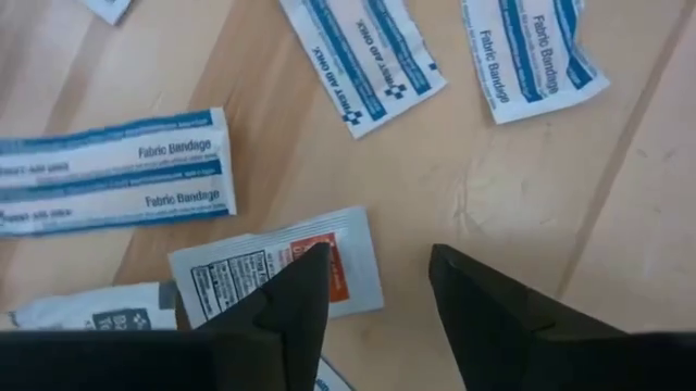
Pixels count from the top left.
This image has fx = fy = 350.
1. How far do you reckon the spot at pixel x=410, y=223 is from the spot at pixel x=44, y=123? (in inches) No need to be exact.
Around 5 in.
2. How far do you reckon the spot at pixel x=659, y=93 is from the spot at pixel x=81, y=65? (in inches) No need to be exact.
Around 7 in.
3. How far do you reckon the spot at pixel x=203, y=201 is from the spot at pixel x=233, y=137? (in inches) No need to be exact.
Around 1 in.
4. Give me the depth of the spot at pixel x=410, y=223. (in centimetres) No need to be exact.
11 cm, roughly.
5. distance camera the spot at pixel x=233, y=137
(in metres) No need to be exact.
Estimated at 0.11 m.
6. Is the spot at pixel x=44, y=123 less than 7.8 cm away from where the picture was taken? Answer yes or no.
No.
